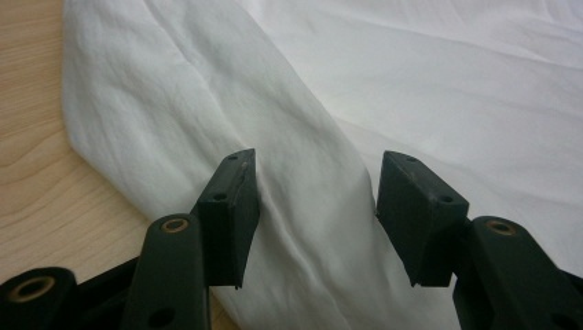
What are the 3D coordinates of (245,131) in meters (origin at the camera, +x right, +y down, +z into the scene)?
(-0.020, -0.015, 0.129)

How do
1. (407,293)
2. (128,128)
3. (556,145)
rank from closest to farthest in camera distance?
(407,293) → (128,128) → (556,145)

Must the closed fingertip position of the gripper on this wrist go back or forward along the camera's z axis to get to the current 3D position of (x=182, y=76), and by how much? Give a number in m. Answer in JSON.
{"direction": "forward", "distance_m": 0.033}

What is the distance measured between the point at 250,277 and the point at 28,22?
0.21 metres

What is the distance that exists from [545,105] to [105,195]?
266 millimetres

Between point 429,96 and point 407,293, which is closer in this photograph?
point 407,293

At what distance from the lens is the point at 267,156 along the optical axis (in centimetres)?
12.1

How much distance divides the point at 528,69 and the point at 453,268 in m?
0.22

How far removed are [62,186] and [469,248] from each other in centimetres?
15.6

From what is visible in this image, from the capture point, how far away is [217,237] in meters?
0.07

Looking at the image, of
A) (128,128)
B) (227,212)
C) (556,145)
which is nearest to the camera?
(227,212)

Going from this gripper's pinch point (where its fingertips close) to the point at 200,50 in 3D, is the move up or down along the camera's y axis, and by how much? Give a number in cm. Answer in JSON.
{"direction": "up", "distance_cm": 5.5}

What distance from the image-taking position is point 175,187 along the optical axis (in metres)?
0.11

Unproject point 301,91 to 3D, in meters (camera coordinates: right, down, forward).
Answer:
(0.005, -0.033, 0.135)

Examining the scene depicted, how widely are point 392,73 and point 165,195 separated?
0.16m

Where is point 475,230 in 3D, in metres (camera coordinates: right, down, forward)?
(0.041, 0.015, 0.067)

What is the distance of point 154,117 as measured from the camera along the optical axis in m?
0.13

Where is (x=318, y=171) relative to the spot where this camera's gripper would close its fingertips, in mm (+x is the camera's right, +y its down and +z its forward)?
(6, 7, 8)

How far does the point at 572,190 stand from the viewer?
164 mm

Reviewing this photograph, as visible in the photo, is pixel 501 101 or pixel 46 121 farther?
pixel 501 101

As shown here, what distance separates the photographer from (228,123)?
130mm

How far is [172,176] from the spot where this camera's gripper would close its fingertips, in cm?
5.1

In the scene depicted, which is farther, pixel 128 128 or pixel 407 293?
pixel 128 128

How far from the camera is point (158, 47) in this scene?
0.497ft

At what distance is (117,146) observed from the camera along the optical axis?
4.76 inches

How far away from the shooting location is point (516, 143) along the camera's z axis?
177 mm

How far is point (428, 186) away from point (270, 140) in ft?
0.22
